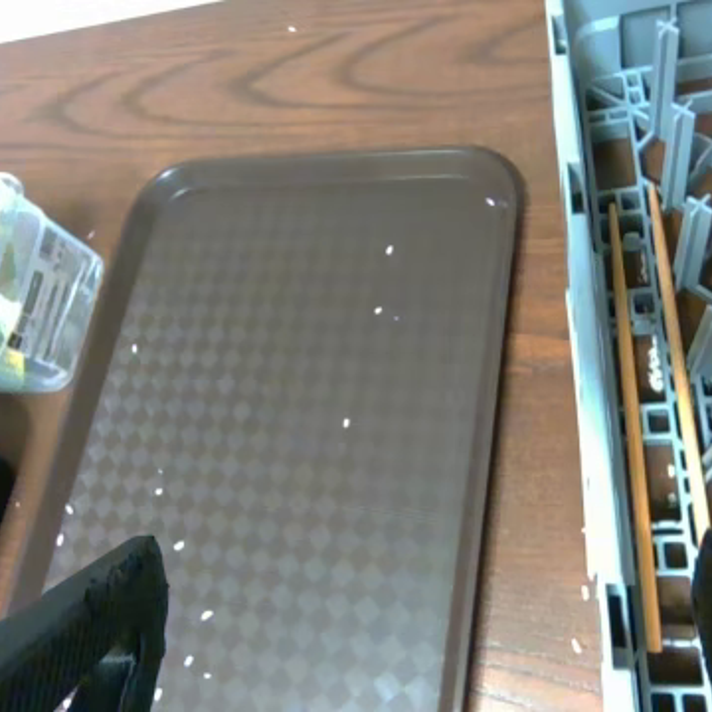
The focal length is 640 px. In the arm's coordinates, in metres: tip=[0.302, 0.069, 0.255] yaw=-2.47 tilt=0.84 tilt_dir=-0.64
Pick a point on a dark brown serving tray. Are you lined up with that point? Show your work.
Dark brown serving tray: pixel (275, 436)
Going straight down, the gripper lands at: (574, 603)
Error right in the picture ≈ -0.177 m
Error up in the picture ≈ 0.097 m
Picture right, in the arm's axes = (cos(yaw), sin(yaw)) = (cos(-2.47), sin(-2.47)) = (-0.783, -0.622)
Picture up, in the arm's axes = (-sin(yaw), cos(yaw)) = (0.622, -0.783)
Move = error right × picture right + error up × picture up = -0.177 × (-0.783, -0.622) + 0.097 × (0.622, -0.783) = (0.199, 0.034) m
Goal = tip + move = (0.302, 0.069) + (0.199, 0.034) = (0.501, 0.103) m
Distance to move = √(0.199² + 0.034²) = 0.202 m
Lined up (within 0.02 m)? 0.202 ≥ 0.02, so no
